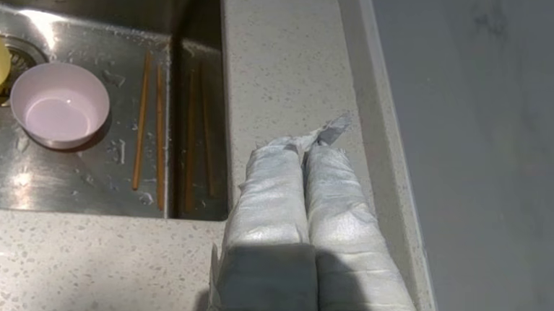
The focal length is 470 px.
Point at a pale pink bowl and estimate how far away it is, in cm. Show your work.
Pixel: (60, 99)
Endpoints: (27, 71), (92, 135)
Apparent span = √((92 − 27)² + (135 − 71)²) = 91 px
True span ≈ 11.9 cm
Distance = focal length × true span / apparent span = 470 × 11.9 / 91 = 61.5 cm
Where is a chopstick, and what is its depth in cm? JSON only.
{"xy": [159, 89], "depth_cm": 73.6}
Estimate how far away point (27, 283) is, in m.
0.359
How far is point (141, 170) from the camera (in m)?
0.666
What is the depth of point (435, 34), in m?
0.458
